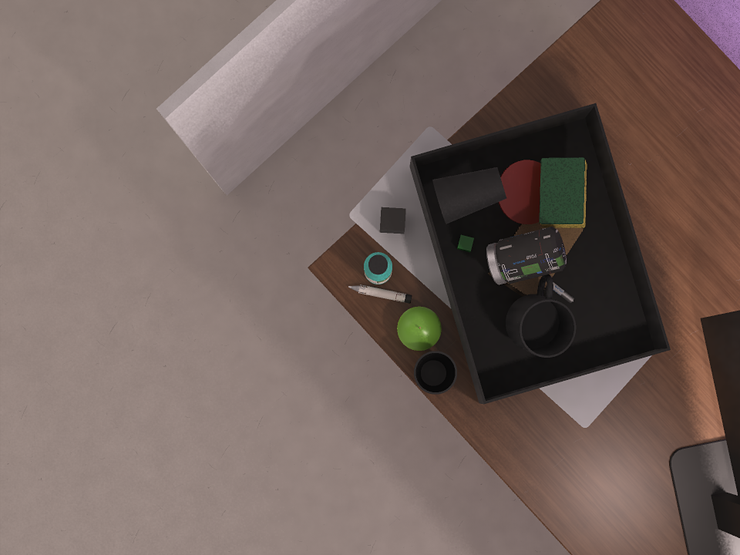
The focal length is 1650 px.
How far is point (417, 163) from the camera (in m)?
2.634
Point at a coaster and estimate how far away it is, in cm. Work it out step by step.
Pixel: (522, 192)
Edges: (518, 222), (520, 161)
Size in the image = √((520 - 518)² + (222 - 161)²) = 61 px
Real size ≈ 9.6 cm
Distance from the camera = focal length × real size / size in the image = 1650 × 9.6 / 61 = 259.7 cm
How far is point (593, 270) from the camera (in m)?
2.668
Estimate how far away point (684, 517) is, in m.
2.636
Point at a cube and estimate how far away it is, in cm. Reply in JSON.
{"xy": [465, 243], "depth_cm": 265.0}
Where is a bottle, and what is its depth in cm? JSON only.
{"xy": [378, 268], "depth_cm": 253.2}
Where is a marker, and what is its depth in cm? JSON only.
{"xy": [382, 293], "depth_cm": 265.8}
